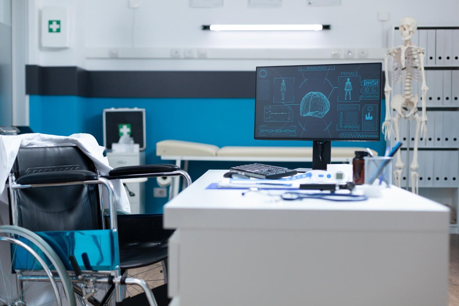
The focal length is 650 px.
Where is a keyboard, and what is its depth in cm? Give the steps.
Position in the image: (263, 171)
Edge pixels: (229, 169), (296, 173)
Span in the image = √((296 − 229)² + (173 − 169)²) = 67 px
True span ≈ 30.6 cm
Distance = focal length × true span ÷ span in the image = 650 × 30.6 ÷ 67 = 296.9 cm
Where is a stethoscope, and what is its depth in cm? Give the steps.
Position in the image: (313, 195)
Edge pixels: (242, 192), (367, 199)
Span in the image = √((367 − 242)² + (199 − 192)²) = 125 px
True span ≈ 49.0 cm
Distance = focal length × true span ÷ span in the image = 650 × 49.0 ÷ 125 = 254.8 cm
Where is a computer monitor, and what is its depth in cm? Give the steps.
Position in the image: (318, 105)
Edge pixels: (255, 107), (380, 102)
Span in the image = √((380 − 255)² + (107 − 102)²) = 125 px
True span ≈ 60.6 cm
Distance = focal length × true span ÷ span in the image = 650 × 60.6 ÷ 125 = 315.1 cm
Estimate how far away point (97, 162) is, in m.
3.220
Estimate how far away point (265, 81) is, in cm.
320.7
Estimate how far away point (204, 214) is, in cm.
240.9
